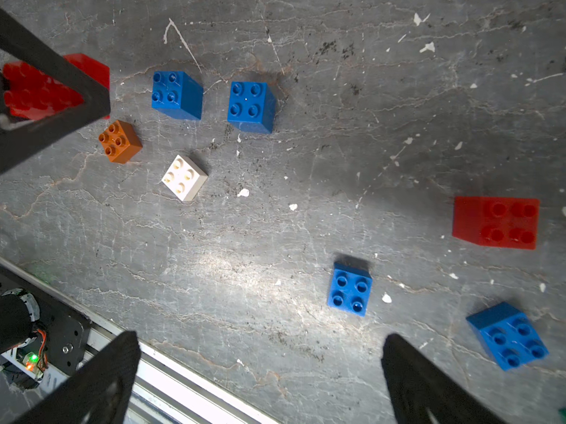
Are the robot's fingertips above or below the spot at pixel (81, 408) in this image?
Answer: above
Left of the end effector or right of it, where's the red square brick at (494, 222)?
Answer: right
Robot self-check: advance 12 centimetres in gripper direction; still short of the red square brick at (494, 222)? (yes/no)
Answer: no
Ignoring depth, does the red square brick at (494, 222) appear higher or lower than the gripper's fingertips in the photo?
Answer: higher
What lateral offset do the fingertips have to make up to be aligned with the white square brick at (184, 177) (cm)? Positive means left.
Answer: 8.0
